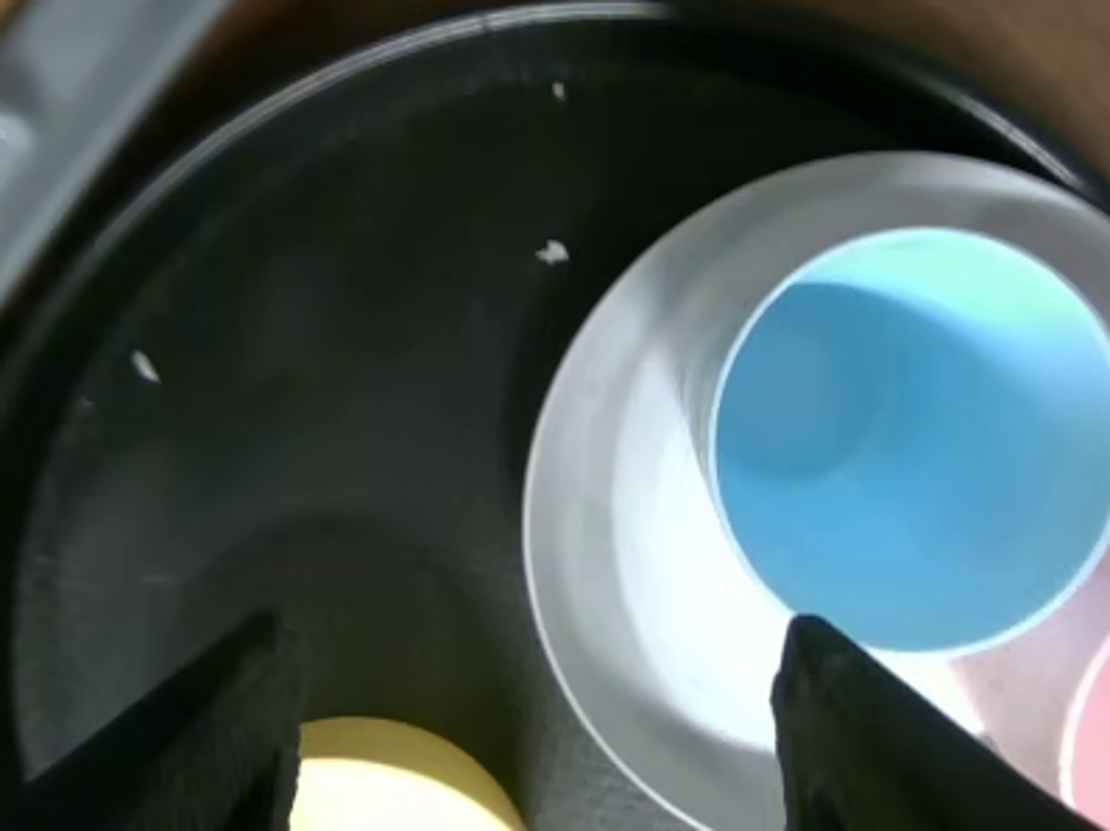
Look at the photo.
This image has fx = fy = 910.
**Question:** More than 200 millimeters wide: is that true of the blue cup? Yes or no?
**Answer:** no

